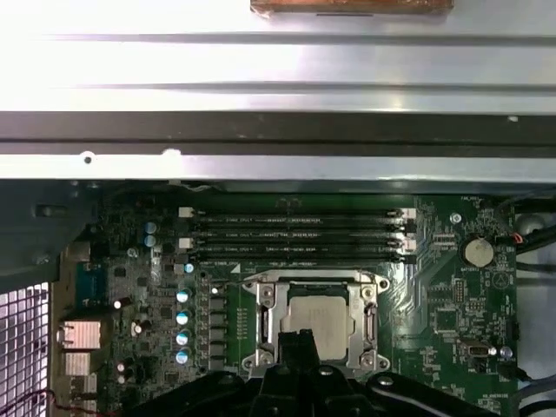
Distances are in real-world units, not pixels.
Based on this photo, what's the distance between pixel x=544, y=244 and pixel x=189, y=30?
Answer: Approx. 31.3 centimetres
Could you estimate how far pixel x=189, y=30 is from the camera?
Answer: Approx. 26.8 centimetres
Estimate, in the real 3D scene, the distance from pixel x=214, y=84 to pixel x=301, y=122.
Answer: Approx. 20.0 centimetres
So how far away from us is pixel x=188, y=403 in this picture?
Answer: Approx. 9.3 centimetres
Tell me the distance from the viewpoint to pixel x=224, y=393.
Answer: Approx. 10.0 centimetres
